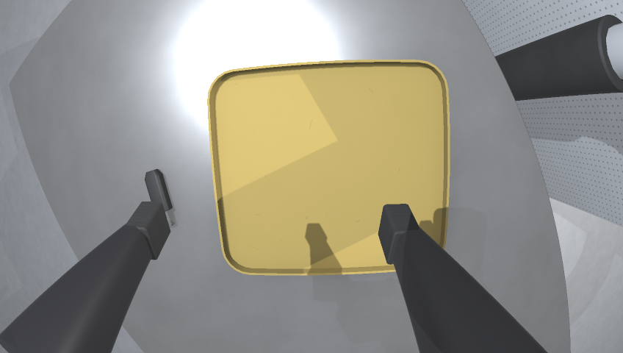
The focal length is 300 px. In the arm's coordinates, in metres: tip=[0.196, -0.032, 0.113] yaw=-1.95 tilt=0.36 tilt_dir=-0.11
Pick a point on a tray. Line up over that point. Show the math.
Tray: pixel (326, 162)
Where the gripper would land: (306, 164)
Error right in the image ~ 0.017 m
Error up in the image ~ 0.001 m
Image right, in the arm's axes = (cos(yaw), sin(yaw)) = (cos(-1.95), sin(-1.95)) = (-0.370, -0.929)
Image up, in the arm's axes = (-sin(yaw), cos(yaw)) = (0.929, -0.370)
Move = error right * image right + error up * image up = 0.017 * (-0.370, -0.929) + 0.001 * (0.929, -0.370) = (-0.005, -0.016) m
New position = tip + move = (0.196, -0.032) + (-0.005, -0.016) = (0.191, -0.048) m
Distance to move = sqrt((-0.005)**2 + (-0.016)**2) = 0.017 m
Lined up to begin with (within 0.02 m)? 0.017 < 0.02, so yes
